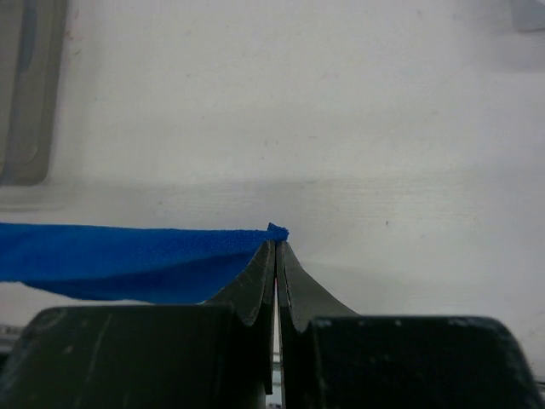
<question>What distance is pixel (88, 169) from the camera at?</question>
<answer>It's 50.0 cm away.</answer>
<question>What distance is pixel (328, 41) from the camera at?</question>
<answer>It's 44.0 cm away.</answer>
<question>What distance is pixel (14, 158) from the camera at?</question>
<answer>It's 48.6 cm away.</answer>
<question>What distance is pixel (159, 192) from the camera at?</question>
<answer>It's 47.0 cm away.</answer>
<question>What distance is pixel (328, 332) from the camera at?</question>
<answer>It's 3.3 cm away.</answer>
